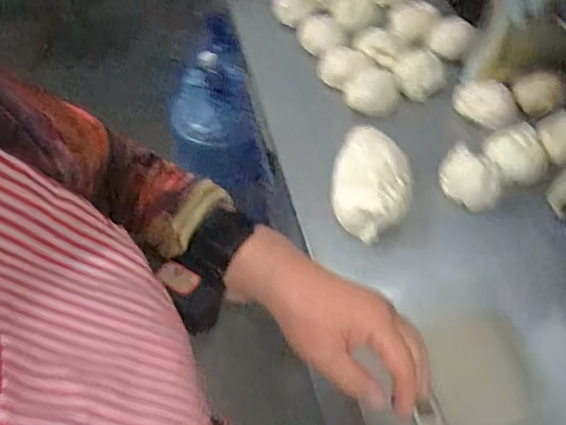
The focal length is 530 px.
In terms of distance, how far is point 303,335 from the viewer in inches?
14.37

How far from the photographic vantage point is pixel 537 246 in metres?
0.588

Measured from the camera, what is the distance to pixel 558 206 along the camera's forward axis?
57.8 centimetres

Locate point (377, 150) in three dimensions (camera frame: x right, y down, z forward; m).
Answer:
(0.113, -0.074, 0.639)

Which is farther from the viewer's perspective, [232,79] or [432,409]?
[232,79]

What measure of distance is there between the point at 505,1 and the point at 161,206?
0.520 meters

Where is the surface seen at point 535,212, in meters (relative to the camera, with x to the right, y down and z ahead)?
(0.282, 0.000, 0.596)

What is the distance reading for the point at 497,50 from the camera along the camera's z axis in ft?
2.384

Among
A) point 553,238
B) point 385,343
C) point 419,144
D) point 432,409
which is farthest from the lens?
point 419,144

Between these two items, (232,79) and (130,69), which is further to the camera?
(130,69)

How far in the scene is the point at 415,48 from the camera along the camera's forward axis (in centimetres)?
77.9

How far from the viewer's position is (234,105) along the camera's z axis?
1.276 metres

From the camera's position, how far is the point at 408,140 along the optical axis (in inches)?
28.78

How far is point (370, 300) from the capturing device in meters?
0.369

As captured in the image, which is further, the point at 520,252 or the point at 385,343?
the point at 520,252

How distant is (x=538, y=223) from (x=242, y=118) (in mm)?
791

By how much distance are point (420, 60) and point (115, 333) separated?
2.017 ft

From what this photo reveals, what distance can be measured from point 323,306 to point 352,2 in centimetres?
66.4

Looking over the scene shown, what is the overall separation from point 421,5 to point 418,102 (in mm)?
194

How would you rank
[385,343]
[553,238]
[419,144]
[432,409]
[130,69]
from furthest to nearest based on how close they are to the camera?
[130,69] → [419,144] → [553,238] → [432,409] → [385,343]

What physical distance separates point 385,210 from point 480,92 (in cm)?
24.9

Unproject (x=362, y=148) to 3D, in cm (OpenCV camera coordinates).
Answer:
(9.5, -7.7, 64.2)

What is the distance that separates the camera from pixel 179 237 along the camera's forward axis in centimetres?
38.3
